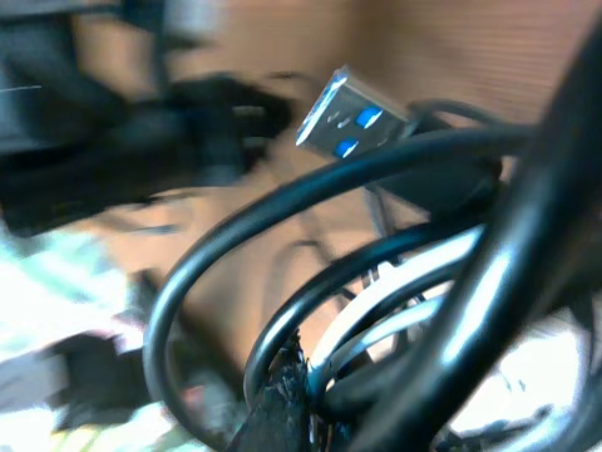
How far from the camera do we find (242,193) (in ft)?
1.50

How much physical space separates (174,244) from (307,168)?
0.29 meters

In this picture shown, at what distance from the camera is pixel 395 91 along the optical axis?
304mm

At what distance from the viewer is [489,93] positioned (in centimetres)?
25.1

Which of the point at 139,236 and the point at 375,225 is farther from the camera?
the point at 139,236

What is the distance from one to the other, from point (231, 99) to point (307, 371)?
19.0cm

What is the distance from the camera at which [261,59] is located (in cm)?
43.3

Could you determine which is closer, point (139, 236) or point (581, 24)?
point (581, 24)

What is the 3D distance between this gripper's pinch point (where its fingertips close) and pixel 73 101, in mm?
153

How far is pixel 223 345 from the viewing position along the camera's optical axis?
481 millimetres

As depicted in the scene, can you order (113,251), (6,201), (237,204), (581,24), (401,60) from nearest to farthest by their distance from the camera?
(6,201) < (581,24) < (401,60) < (237,204) < (113,251)

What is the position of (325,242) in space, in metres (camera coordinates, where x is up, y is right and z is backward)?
(-0.015, 0.022, -0.358)

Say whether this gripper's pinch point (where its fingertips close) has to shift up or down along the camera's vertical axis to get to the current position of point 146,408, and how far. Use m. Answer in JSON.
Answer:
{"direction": "down", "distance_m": 0.153}

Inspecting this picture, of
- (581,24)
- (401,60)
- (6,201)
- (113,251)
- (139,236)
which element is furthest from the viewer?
(113,251)

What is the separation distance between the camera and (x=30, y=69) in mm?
157

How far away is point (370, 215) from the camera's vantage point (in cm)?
32.1

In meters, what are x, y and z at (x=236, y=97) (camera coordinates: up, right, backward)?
(0.076, -0.038, -0.240)

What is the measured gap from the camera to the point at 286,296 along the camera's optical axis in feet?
1.30

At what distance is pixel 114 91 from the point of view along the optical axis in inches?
7.63

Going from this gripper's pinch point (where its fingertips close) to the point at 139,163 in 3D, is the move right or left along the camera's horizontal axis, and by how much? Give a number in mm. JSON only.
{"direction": "left", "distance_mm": 87}

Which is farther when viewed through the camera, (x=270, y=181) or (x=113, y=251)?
(x=113, y=251)

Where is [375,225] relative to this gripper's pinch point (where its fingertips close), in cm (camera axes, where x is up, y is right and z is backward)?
(3.5, 5.7, -22.2)

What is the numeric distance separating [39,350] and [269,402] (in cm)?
40.5

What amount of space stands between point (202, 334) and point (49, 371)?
0.17 metres

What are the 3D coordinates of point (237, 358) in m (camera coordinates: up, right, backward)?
(-0.148, -0.071, -0.457)

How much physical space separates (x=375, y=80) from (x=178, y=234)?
1.202ft

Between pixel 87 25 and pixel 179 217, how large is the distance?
423 millimetres
